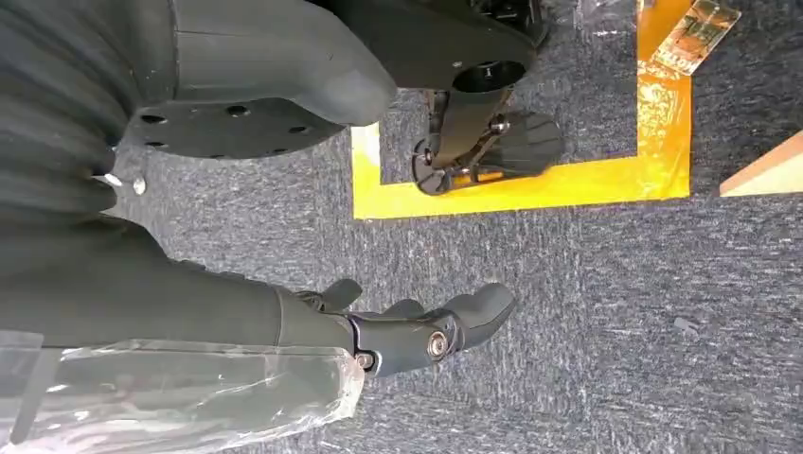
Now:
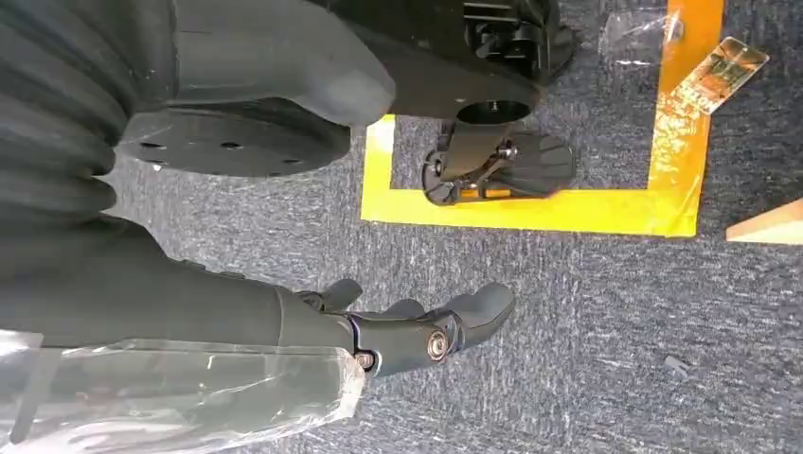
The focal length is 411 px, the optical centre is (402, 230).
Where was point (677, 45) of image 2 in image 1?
[650, 12]
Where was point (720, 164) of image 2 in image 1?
[705, 122]
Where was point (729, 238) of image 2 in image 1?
[723, 194]
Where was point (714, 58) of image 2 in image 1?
[688, 20]
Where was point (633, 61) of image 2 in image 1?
[609, 32]
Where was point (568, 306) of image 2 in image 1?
[572, 281]
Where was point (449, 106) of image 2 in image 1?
[445, 74]
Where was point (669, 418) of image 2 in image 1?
[685, 379]
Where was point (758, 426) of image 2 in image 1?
[772, 375]
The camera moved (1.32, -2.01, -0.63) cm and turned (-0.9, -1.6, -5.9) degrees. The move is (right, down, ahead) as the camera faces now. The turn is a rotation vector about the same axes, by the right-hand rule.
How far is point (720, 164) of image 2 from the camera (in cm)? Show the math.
In image 1: (705, 122)
Lens distortion: small
Without the rotation = (705, 122) rotated by (0.9, 1.6, 5.9) degrees = (734, 146)
Disparity in y = 146 - 164 = -18 px
Pixels from centre = 146 - 230 = -84 px
Depth = (focal length * move down - pixels from centre * move ahead) / disparity = (411 * (-2.01) - (-84) * (-0.63)) / (-18) = (-826.11 - 52.92) / (-18) = -879.03 / (-18) = 48.8 cm
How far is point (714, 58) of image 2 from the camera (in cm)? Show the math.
In image 1: (688, 20)
Lens distortion: small
Without the rotation = (688, 20) rotated by (0.9, 1.6, 5.9) degrees = (729, 39)
Disparity in y = 39 - 58 = -19 px
Pixels from centre = 39 - 230 = -191 px
Depth = (focal length * move down - pixels from centre * move ahead) / disparity = (411 * (-2.01) - (-191) * (-0.63)) / (-19) = (-826.11 - 120.33) / (-19) = -946.44 / (-19) = 49.8 cm
